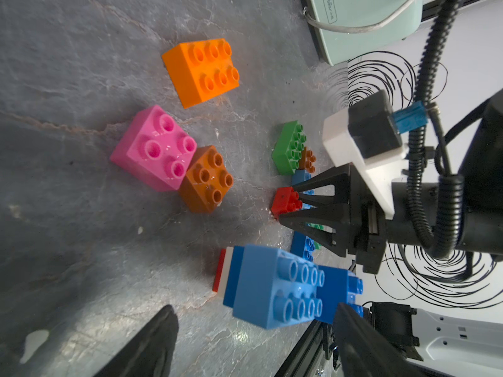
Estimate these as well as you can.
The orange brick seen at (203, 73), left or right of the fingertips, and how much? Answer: Maybe 0.033 metres to the left.
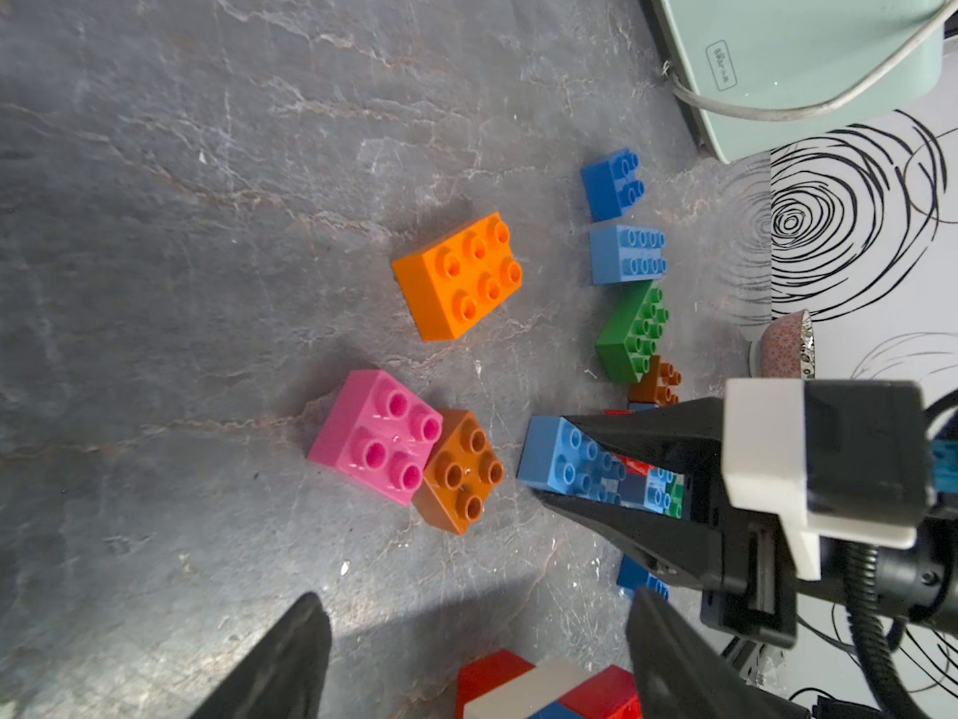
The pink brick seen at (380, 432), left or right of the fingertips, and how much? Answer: Maybe 0.030 metres to the left.
